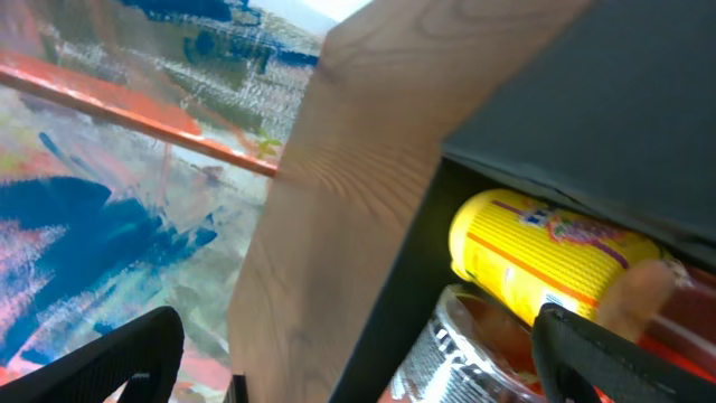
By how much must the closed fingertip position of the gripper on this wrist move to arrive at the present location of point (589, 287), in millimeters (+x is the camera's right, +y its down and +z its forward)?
(85, -3, 35)

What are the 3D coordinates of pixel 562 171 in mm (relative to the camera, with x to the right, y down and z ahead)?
(76, -10, 133)

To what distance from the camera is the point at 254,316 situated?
736 mm

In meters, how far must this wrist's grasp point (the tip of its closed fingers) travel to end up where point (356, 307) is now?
0.305

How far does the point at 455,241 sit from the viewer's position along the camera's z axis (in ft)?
0.657

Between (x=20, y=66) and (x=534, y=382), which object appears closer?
(x=534, y=382)

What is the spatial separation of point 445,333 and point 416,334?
0.059 metres

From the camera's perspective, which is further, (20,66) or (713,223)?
(20,66)

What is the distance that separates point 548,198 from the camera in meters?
0.163

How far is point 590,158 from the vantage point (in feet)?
0.423

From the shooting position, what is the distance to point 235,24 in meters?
0.867

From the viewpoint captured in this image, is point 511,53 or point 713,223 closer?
point 713,223

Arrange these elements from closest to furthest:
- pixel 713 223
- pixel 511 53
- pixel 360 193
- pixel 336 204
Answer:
pixel 713 223
pixel 511 53
pixel 360 193
pixel 336 204

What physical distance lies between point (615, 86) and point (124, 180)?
0.980 metres

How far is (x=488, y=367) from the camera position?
15.3 centimetres

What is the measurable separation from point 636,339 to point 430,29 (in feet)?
1.312

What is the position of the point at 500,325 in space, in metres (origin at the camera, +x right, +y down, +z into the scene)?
(0.068, 0.058, 0.167)

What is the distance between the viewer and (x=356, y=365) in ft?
0.727

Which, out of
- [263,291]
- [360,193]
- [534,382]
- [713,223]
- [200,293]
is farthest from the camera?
[200,293]

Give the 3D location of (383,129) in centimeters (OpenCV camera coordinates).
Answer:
(3.6, -9.0, 46.3)

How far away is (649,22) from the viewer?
159mm

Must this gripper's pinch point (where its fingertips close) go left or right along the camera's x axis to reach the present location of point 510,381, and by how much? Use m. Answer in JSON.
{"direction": "right", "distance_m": 0.065}

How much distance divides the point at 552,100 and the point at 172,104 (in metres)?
0.898

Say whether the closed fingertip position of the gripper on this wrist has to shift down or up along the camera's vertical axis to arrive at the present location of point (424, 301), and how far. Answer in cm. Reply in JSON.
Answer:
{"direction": "down", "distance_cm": 2.7}

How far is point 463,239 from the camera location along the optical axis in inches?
7.59

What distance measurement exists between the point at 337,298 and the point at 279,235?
34.1cm

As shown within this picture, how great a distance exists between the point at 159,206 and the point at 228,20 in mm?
486
